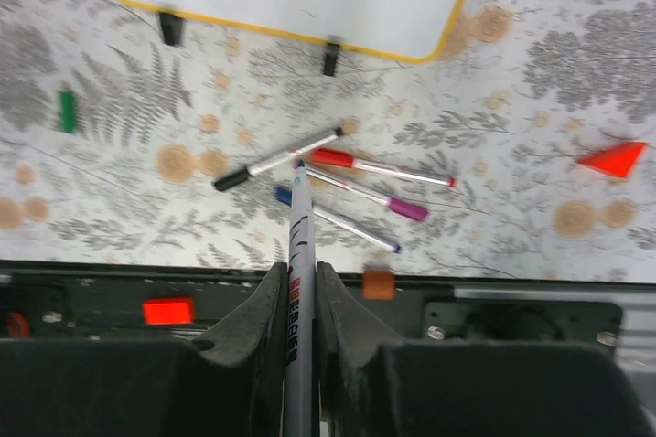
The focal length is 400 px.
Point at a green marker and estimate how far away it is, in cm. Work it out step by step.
Location: (65, 95)
Edge pixels: (66, 89), (69, 132)
Apparent size = √((69 − 66)² + (132 − 89)²) = 43 px
Actual size ≈ 4.3 cm
Distance = focal length × actual size / apparent size = 400 × 4.3 / 43 = 40.0 cm
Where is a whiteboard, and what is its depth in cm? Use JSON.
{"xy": [391, 29], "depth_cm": 32.5}
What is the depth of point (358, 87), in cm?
37.6
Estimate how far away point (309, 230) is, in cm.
15.3
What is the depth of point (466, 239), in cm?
40.4
